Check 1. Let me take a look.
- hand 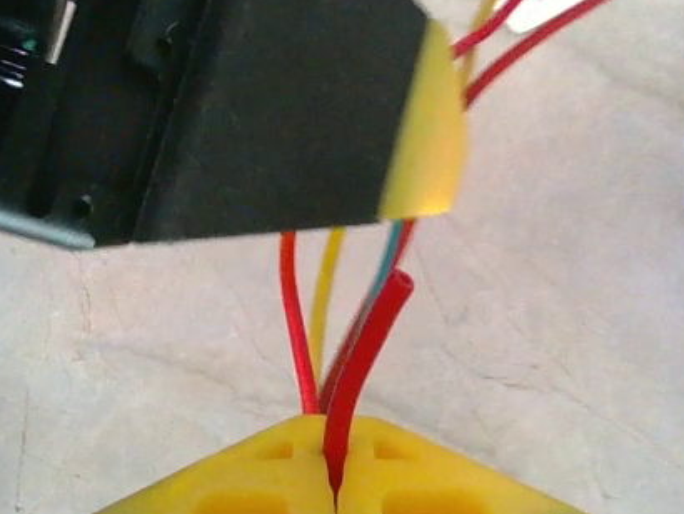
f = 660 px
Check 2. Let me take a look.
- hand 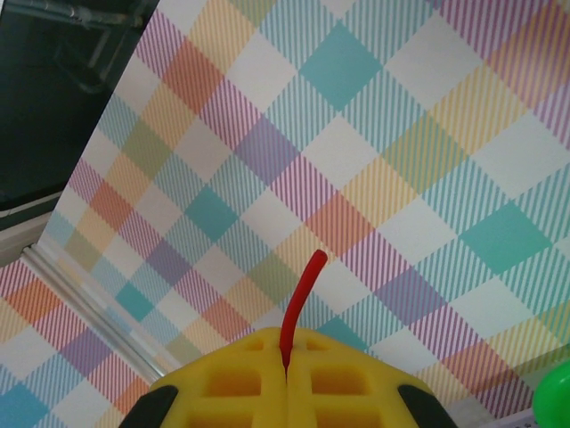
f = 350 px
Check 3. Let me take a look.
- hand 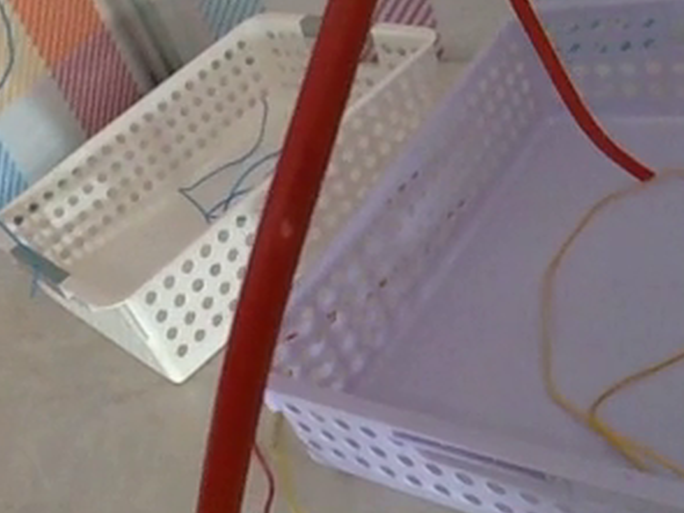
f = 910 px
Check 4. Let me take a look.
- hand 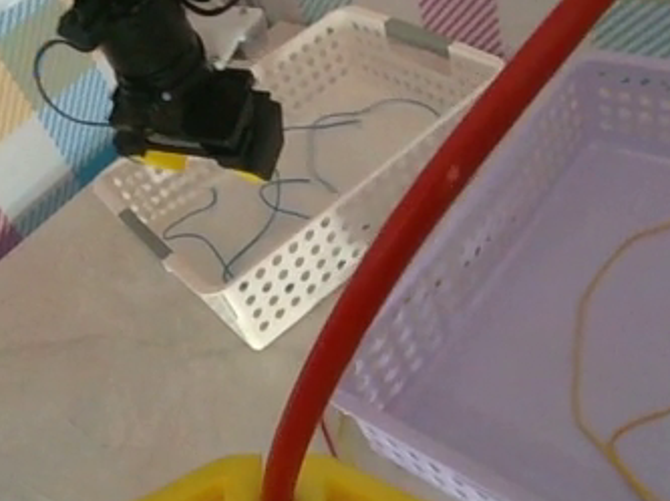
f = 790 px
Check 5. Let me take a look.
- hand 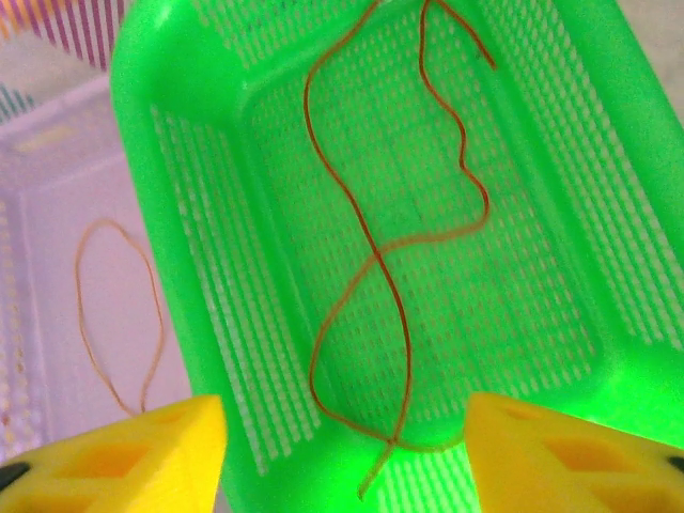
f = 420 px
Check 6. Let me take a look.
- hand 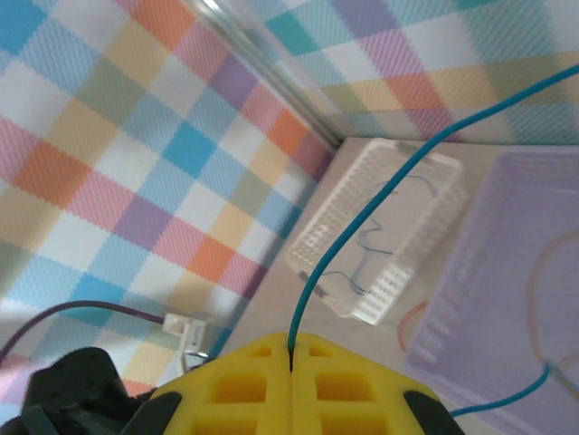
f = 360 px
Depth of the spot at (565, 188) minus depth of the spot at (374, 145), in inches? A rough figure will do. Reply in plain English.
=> Something like -8 inches.
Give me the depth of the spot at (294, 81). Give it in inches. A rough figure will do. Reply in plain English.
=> It's 31 inches away.
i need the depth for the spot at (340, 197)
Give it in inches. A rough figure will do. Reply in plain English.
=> Maybe 28 inches.
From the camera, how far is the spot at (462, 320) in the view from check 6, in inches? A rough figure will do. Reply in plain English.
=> 19 inches from the camera.
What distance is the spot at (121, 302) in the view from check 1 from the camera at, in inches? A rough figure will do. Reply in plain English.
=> Around 12 inches.
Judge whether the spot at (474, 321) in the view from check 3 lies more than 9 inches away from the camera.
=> yes
